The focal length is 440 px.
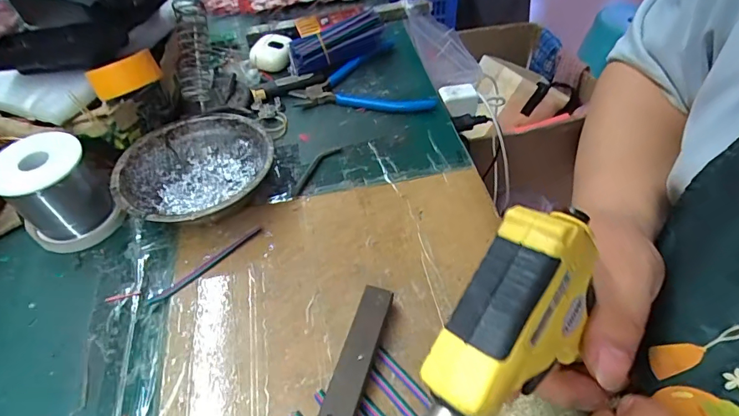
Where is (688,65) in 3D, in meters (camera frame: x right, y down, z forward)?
(0.215, -0.096, 0.294)

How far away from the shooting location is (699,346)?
0.203 meters

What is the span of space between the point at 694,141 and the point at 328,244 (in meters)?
0.249

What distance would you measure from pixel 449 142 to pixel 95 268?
0.323 m

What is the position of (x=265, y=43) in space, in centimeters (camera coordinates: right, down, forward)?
(-12.2, -19.3, 51.2)

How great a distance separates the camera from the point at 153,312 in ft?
1.036

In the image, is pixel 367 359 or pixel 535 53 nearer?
pixel 367 359

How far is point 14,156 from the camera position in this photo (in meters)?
0.335

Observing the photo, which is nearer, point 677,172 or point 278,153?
point 677,172

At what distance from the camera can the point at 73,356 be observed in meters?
0.299

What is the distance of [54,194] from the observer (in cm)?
33.5

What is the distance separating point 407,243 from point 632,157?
0.170 meters

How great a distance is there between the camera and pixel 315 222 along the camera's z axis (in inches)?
14.26

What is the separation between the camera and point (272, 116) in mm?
453

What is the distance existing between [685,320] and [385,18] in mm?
487

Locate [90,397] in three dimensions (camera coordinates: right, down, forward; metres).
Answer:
(-0.179, 0.121, 0.280)

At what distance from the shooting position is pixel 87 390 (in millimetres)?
283

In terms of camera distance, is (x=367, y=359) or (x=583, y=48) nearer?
(x=367, y=359)

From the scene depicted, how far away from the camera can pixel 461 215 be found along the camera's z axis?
36.0 cm

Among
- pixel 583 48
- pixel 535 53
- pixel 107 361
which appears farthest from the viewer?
pixel 583 48

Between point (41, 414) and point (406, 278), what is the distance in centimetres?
25.2

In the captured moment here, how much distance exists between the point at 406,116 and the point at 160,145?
237mm

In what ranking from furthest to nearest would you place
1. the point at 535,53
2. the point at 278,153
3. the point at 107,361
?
the point at 535,53 > the point at 278,153 > the point at 107,361
